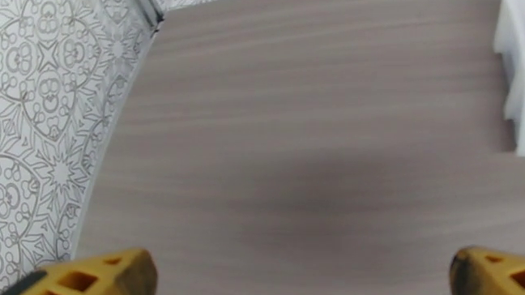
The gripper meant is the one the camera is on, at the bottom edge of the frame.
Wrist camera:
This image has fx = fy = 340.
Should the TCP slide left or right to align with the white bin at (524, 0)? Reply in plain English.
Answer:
Should be right.
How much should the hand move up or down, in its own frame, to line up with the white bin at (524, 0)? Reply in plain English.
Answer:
58 mm up in the wrist view.
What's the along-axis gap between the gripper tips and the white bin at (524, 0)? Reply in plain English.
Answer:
247 mm in the pointing direction.
